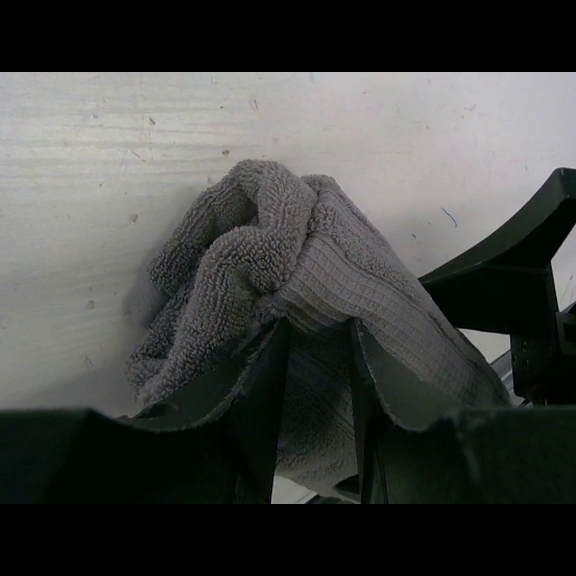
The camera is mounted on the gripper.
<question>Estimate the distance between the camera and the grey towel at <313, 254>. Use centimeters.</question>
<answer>13.8 cm.</answer>
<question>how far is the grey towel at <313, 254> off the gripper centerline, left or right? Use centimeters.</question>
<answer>0.1 cm left.</answer>
